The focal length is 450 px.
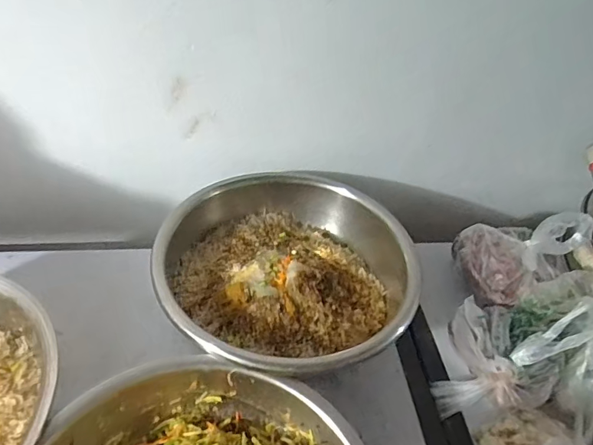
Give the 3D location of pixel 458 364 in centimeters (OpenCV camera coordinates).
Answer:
(25.3, 22.1, 70.5)

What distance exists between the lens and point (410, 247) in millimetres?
710

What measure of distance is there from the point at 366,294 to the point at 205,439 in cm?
32.9

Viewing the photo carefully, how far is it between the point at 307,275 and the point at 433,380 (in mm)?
257

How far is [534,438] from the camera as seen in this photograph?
1.965 ft

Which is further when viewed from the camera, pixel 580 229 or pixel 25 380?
pixel 580 229

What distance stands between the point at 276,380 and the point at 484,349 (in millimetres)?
338

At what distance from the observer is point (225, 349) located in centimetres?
55.7

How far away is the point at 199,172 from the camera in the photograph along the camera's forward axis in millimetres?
827

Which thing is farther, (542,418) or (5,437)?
(542,418)

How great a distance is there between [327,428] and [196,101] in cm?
54.9

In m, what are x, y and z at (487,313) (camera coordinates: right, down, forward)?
(0.314, 0.149, 0.746)

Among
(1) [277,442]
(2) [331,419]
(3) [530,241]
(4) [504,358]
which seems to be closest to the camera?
(2) [331,419]

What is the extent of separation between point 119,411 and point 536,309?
621mm

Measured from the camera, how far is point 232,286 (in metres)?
0.66

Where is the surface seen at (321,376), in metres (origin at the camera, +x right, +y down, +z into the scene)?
(0.037, 0.229, 0.671)

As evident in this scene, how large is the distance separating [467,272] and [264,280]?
0.37 meters

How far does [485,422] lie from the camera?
63.4 cm

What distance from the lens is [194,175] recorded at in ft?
2.73

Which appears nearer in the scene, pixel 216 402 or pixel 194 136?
pixel 216 402

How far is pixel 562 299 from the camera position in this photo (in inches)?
29.13

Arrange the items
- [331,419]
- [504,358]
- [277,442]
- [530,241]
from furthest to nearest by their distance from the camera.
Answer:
[530,241] → [504,358] → [277,442] → [331,419]

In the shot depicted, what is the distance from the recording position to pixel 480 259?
0.78 m
